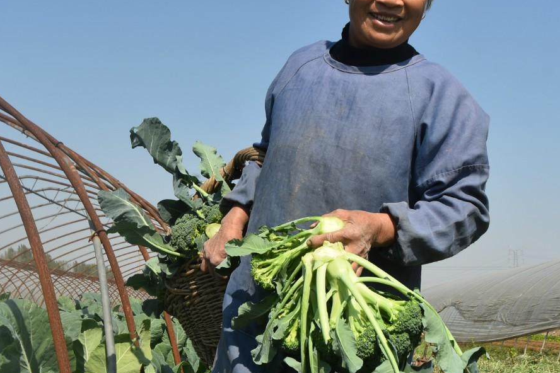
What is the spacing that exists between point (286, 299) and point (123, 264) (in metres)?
14.0

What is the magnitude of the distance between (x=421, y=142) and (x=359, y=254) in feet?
1.10

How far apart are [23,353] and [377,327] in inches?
39.9

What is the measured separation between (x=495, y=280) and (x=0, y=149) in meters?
18.7

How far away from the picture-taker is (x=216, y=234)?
6.09 feet

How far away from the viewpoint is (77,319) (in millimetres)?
2678

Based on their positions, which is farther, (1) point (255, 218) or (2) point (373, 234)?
(1) point (255, 218)

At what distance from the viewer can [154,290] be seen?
7.30 feet

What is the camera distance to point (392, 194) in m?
1.68

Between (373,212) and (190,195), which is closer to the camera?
(373,212)

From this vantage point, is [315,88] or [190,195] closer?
[315,88]

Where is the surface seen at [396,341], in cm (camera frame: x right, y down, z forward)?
(23, 30, 141)

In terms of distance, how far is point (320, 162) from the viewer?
5.57 ft

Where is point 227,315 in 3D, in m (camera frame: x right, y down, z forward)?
(-0.13, 0.31, 1.73)

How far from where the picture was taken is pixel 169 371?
2.70m

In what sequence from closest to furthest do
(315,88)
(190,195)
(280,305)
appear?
(280,305) < (315,88) < (190,195)

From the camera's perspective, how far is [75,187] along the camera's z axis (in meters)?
2.21

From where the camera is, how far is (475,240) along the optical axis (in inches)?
63.8

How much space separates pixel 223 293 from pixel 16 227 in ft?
34.8

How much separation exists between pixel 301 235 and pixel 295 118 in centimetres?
34

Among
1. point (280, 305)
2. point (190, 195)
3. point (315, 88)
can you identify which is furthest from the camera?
point (190, 195)

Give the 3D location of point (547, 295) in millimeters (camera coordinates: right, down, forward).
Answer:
(5195, 2124, 14164)

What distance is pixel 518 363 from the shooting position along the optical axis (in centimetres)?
1120
